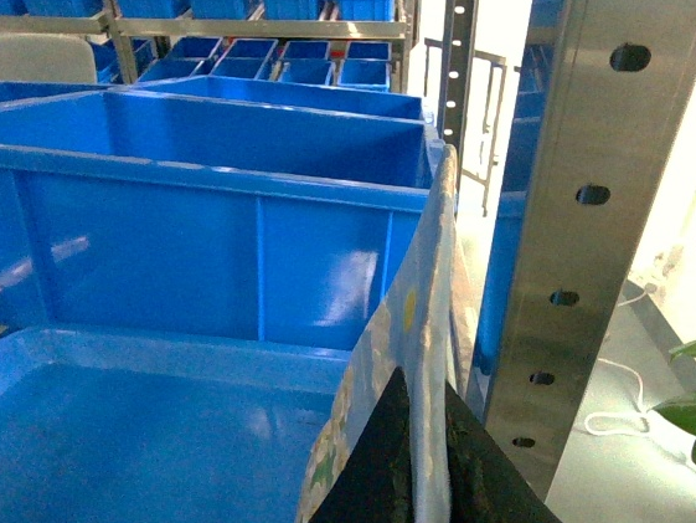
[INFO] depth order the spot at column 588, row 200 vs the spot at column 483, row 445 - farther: The spot at column 588, row 200.
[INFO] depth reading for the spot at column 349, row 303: 404 mm.
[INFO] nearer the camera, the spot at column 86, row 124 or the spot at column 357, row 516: The spot at column 357, row 516.
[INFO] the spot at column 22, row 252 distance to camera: 421 mm.
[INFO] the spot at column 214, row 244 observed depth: 394 mm.
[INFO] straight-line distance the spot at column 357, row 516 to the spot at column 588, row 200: 164 mm.
